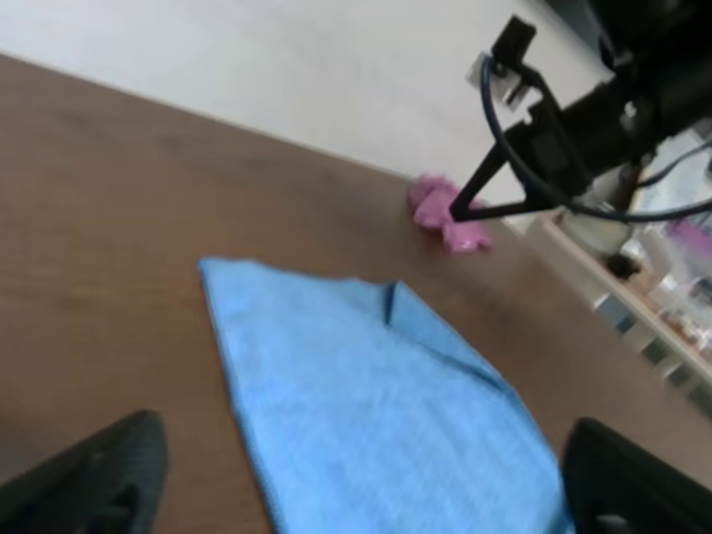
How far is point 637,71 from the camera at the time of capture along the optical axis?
12.10 inches

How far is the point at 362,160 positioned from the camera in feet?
2.896

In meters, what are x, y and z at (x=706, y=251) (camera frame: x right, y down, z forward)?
(1.065, -0.047, 1.436)

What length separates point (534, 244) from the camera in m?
1.291

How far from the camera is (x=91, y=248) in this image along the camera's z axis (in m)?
0.349

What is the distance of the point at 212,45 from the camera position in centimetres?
61.8

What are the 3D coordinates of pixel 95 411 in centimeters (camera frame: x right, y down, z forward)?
(-14.0, 7.8, 25.9)

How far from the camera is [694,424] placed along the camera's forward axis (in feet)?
2.453

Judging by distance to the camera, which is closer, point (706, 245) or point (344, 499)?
point (344, 499)

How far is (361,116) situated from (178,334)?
23.01 inches

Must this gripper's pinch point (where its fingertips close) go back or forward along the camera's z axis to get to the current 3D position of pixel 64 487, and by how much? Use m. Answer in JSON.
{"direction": "back", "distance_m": 0.030}

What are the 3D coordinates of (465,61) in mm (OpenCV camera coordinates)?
(194, -366, 853)

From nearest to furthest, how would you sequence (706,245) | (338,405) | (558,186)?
(558,186) < (338,405) < (706,245)

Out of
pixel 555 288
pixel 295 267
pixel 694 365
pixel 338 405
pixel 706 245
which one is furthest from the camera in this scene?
pixel 706 245

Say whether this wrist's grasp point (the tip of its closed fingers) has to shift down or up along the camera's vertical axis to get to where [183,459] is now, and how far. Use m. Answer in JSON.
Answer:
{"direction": "down", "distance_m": 0.072}

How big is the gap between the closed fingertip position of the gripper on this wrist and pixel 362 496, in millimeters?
239

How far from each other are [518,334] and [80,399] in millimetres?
537

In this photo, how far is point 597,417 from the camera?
0.580 metres

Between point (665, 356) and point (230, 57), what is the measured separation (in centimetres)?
112.3

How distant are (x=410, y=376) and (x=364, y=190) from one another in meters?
0.387

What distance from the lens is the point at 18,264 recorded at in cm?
30.4

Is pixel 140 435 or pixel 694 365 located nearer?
pixel 140 435

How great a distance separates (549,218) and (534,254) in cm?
36.5

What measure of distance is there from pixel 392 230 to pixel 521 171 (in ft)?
1.189

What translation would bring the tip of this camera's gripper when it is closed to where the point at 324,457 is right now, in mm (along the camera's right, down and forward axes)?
(-21, 91, 219)

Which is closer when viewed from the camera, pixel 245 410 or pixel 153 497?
pixel 153 497

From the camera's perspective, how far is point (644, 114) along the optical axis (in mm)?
307
